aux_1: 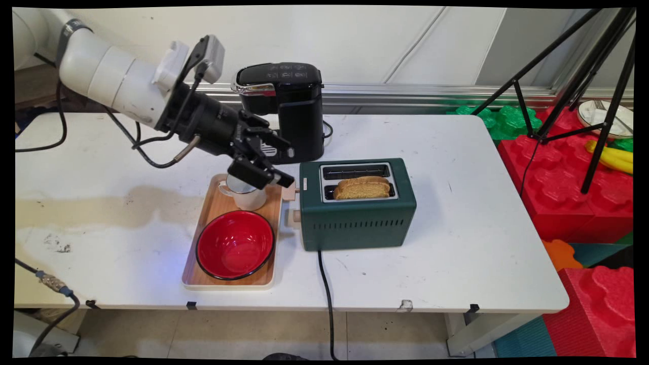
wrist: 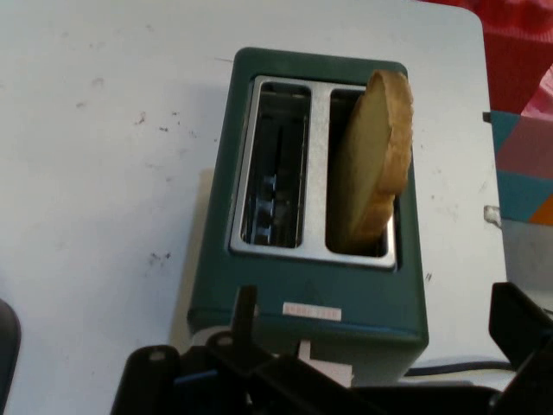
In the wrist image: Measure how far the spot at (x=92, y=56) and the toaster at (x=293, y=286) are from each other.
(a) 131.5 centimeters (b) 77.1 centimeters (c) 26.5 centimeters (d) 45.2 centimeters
d
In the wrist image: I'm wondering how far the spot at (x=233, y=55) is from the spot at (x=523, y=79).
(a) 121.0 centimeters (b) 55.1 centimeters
b
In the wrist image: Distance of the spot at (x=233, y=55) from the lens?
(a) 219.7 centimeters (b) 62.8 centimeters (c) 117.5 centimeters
b
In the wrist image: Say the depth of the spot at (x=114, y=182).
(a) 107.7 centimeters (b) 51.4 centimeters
b
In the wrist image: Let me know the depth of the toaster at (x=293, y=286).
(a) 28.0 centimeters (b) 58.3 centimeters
a
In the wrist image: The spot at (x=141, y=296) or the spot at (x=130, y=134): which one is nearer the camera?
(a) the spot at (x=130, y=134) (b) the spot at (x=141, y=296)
b
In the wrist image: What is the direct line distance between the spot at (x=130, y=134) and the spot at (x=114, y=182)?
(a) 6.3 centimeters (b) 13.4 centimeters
a
